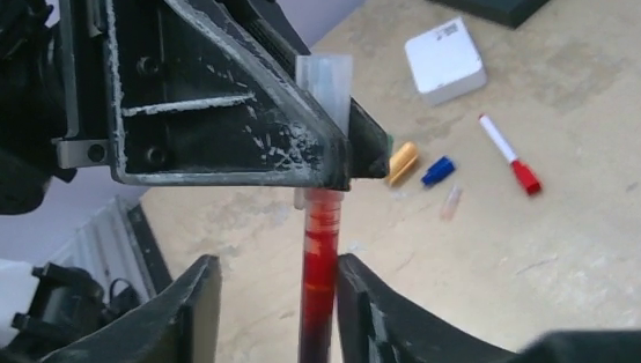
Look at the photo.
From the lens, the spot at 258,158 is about 140 millimeters away.
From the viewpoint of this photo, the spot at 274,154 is 135 millimeters away.
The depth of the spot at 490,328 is 386 millimeters.
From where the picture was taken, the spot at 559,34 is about 532 millimeters away.
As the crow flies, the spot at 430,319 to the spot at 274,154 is 63 millimeters.
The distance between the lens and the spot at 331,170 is 123 millimeters.
